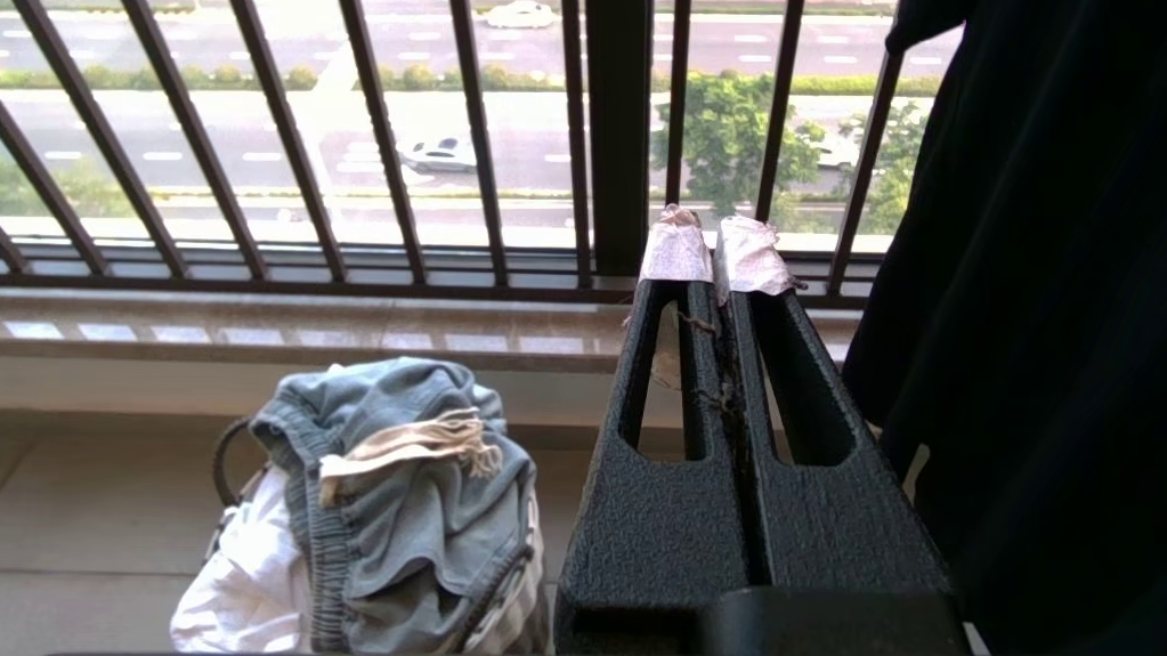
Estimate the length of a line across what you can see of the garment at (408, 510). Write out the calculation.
Real size: about 24.9 cm
Opposite edges: (291, 522), (534, 498)
Size in pixels = sqrt((534 - 291)^2 + (522 - 498)^2) = 244 px
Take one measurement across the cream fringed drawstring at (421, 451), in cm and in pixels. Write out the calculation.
Real size: about 16.8 cm
Opposite edges: (320, 471), (483, 440)
Size in pixels = sqrt((483 - 320)^2 + (471 - 440)^2) = 166 px
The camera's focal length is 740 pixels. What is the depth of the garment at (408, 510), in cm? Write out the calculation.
Depth = focal length * real size / size in pixels = 740 * 24.9 / 244 = 75.5 cm
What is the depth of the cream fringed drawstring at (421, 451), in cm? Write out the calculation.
Depth = focal length * real size / size in pixels = 740 * 16.8 / 166 = 74.9 cm
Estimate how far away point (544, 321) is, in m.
1.291
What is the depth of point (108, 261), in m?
1.309
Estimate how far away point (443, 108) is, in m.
1.126
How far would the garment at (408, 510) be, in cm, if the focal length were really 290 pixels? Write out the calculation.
Depth = focal length * real size / size in pixels = 290 * 24.9 / 244 = 29.6 cm
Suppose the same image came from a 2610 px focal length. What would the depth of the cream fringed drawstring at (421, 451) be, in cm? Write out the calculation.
Depth = focal length * real size / size in pixels = 2610 * 16.8 / 166 = 264.1 cm
